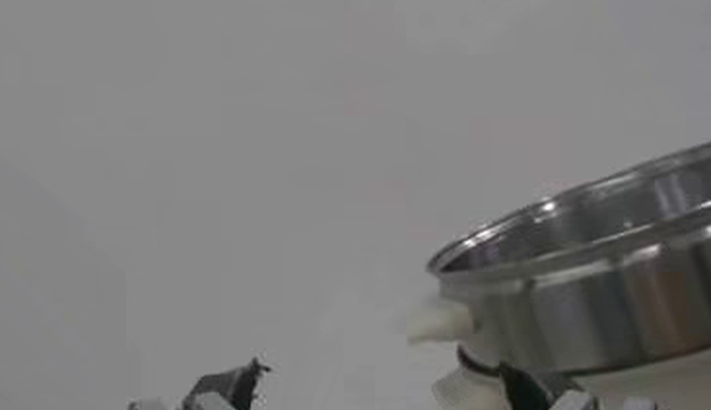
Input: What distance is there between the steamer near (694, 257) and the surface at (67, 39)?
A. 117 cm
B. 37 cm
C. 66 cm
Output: C.
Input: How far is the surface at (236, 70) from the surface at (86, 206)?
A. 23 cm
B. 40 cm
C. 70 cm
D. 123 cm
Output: A.
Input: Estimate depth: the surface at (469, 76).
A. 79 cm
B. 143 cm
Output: A.
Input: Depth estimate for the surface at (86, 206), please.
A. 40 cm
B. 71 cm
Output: B.
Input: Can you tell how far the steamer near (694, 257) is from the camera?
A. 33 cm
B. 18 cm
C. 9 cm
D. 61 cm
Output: A.
